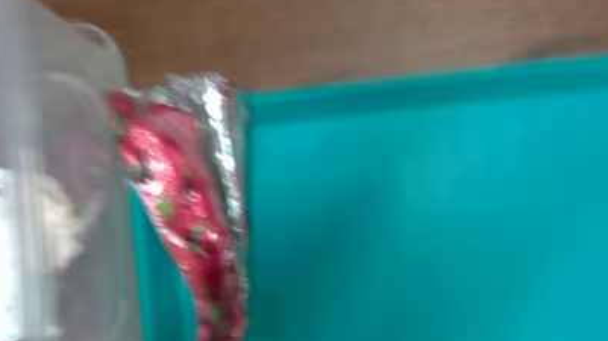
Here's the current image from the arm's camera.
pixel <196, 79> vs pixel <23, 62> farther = pixel <23, 62>
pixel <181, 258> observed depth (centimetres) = 23
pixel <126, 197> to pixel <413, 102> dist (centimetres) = 16
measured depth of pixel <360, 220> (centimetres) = 25
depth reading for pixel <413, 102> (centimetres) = 24
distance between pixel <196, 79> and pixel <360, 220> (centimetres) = 10
